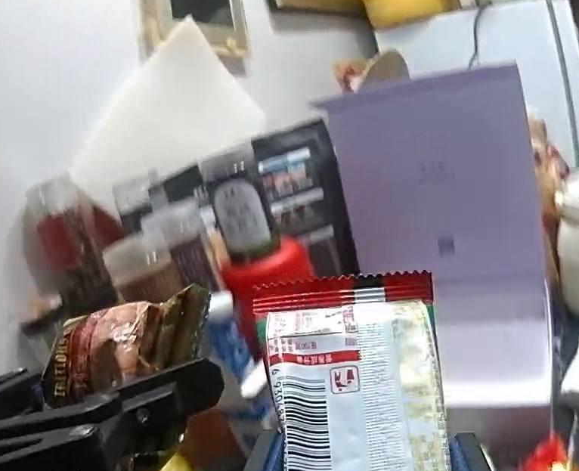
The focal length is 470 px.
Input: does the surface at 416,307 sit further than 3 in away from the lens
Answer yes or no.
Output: Yes.
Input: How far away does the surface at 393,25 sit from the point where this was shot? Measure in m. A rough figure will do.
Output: 1.11 m.
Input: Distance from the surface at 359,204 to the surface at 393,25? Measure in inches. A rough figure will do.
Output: 31 in.
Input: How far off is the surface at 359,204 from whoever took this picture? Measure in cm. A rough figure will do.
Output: 55 cm.
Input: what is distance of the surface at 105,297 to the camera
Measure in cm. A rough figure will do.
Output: 49 cm.
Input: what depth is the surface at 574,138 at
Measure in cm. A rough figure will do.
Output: 97 cm.
